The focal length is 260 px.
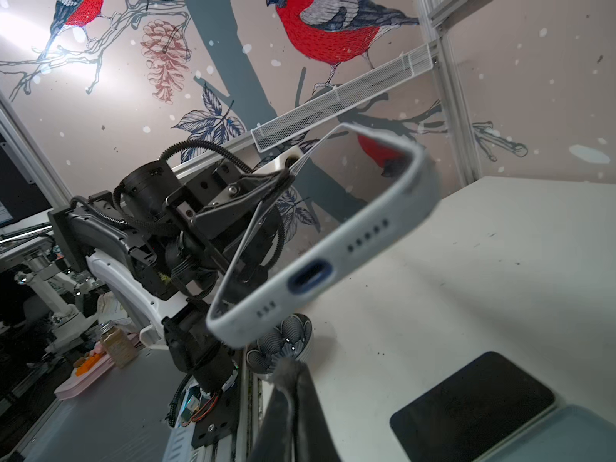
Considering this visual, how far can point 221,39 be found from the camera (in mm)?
614

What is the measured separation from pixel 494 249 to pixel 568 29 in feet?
1.260

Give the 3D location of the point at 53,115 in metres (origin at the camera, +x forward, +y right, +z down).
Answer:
(0.574, -0.602, -0.256)

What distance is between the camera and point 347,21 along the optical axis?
66.0 centimetres

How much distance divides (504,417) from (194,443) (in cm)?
38.5

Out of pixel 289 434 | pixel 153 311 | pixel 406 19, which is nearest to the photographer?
pixel 289 434

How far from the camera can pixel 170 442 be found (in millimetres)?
395

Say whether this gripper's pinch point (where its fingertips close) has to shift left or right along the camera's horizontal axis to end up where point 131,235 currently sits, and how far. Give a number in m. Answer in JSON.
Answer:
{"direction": "left", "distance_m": 0.230}

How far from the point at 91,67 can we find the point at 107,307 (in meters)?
0.632

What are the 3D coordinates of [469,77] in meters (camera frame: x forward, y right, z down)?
(0.684, 0.412, -0.368)

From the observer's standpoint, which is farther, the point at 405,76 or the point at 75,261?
the point at 405,76

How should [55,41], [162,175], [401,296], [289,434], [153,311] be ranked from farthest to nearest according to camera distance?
1. [55,41]
2. [401,296]
3. [153,311]
4. [162,175]
5. [289,434]

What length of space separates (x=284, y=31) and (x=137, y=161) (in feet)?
1.572

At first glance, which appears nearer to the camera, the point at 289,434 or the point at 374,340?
the point at 289,434

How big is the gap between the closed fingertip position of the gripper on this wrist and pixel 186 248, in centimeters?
18.5

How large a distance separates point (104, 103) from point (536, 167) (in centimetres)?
102.7

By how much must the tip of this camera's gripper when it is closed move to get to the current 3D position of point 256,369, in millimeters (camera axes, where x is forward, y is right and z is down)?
(297, -71, 146)

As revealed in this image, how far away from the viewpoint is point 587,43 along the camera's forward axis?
464 millimetres

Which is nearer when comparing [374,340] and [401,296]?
[374,340]

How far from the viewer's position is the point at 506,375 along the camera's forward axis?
0.288 metres

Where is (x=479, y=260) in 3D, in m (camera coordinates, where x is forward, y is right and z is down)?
(0.470, 0.296, 0.047)

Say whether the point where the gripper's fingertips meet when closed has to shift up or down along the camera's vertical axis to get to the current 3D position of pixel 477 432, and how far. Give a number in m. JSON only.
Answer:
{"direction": "down", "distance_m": 0.128}

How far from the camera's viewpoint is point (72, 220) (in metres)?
0.373

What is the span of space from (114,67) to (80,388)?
2.417ft

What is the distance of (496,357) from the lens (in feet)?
1.005

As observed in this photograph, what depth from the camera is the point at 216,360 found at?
42.4 cm

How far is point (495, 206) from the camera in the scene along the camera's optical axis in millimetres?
599
